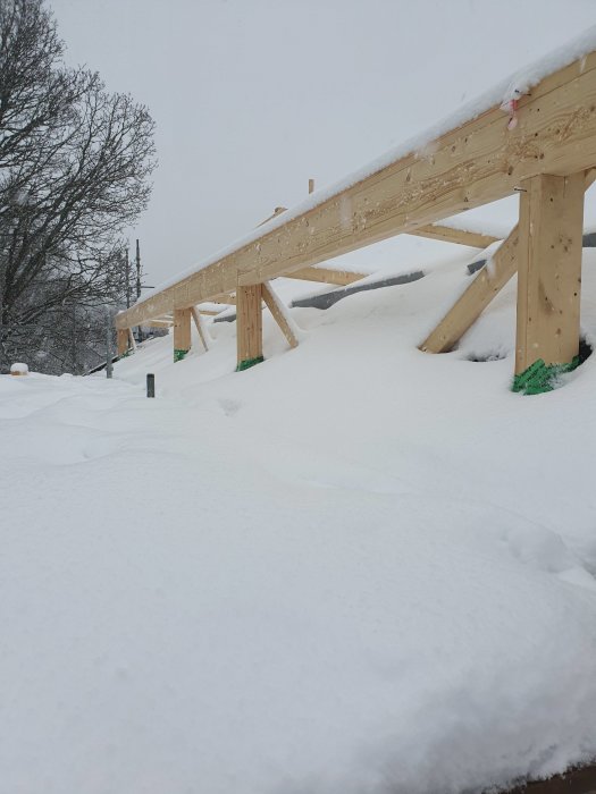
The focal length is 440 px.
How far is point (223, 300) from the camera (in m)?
5.996
